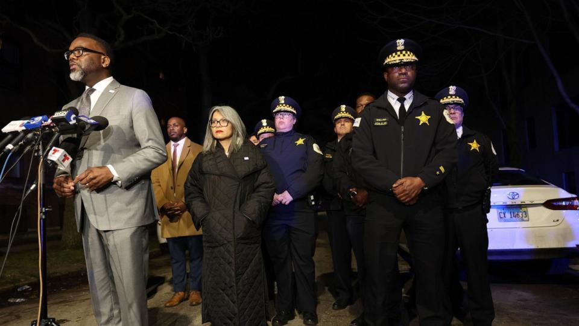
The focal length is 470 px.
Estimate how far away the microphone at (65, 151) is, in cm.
285.9
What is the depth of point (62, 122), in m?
2.764
